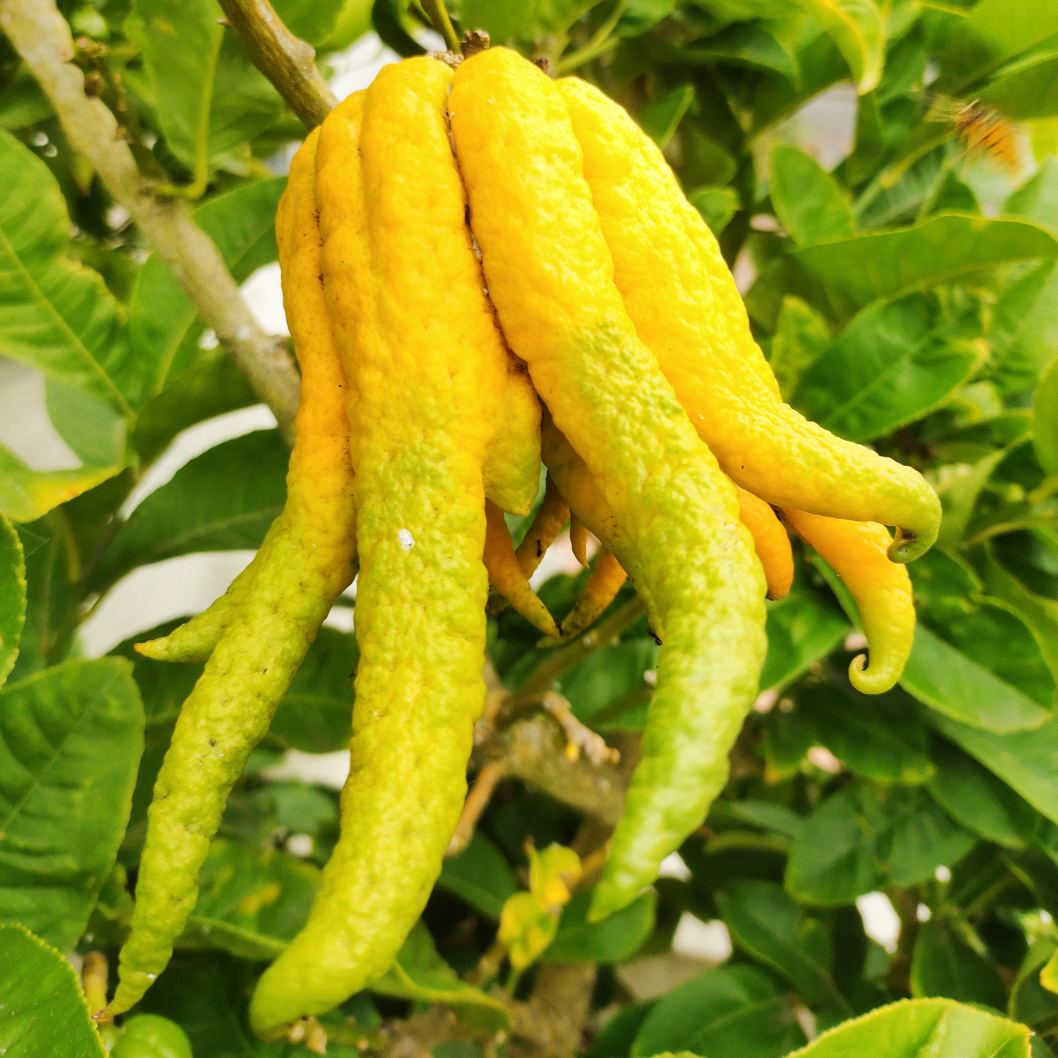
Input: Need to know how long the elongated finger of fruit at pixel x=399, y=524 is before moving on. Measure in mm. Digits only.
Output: 158
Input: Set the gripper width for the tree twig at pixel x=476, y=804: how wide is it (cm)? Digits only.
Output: 0.5
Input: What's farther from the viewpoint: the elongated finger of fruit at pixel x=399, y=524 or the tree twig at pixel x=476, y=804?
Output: tree twig
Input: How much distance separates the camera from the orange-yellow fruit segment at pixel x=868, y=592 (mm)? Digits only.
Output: 203
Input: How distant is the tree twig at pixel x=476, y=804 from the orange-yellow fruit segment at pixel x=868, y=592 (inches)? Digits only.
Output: 5.0
